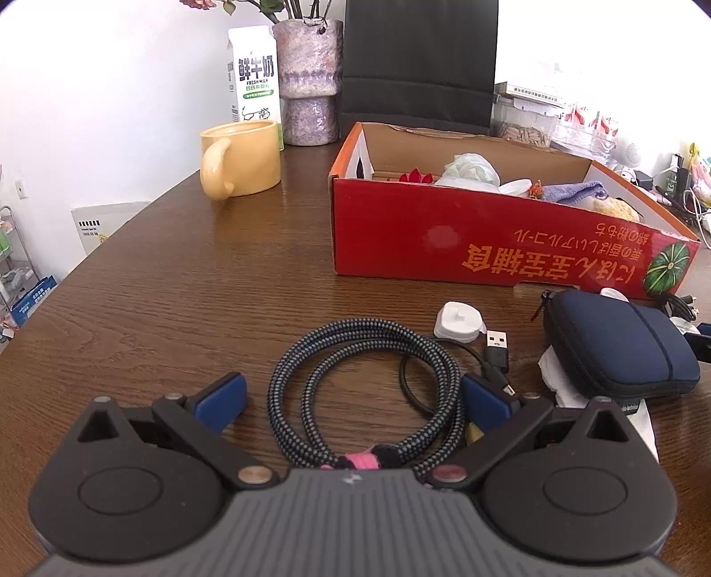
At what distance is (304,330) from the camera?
7.32 inches

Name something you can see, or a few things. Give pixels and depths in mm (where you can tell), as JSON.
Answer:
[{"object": "white charger puck", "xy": [460, 320], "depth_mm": 178}, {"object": "black USB plug", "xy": [497, 346], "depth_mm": 165}, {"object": "coiled braided cable", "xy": [368, 391]}, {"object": "yellow mug", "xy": [240, 158], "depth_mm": 322}]

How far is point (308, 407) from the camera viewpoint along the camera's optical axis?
0.14 m

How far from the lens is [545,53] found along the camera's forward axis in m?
0.44

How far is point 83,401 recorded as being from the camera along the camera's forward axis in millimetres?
136

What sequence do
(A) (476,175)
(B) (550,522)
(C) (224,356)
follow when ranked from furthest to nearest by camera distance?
(A) (476,175) > (C) (224,356) > (B) (550,522)

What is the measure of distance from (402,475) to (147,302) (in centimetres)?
21.6

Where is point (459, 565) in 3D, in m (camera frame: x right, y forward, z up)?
(0.016, 0.035, -0.040)

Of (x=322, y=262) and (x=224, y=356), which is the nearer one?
(x=224, y=356)

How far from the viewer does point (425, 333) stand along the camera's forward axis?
0.606 feet

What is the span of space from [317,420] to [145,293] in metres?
0.17

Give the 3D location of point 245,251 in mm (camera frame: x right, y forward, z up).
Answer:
(-86, 256, 36)

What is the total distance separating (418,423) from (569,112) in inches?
25.83

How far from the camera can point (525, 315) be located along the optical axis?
7.69 inches

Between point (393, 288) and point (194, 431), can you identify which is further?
point (393, 288)

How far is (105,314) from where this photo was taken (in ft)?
0.64

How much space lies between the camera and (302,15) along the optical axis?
1.301 feet

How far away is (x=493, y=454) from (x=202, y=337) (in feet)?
0.55
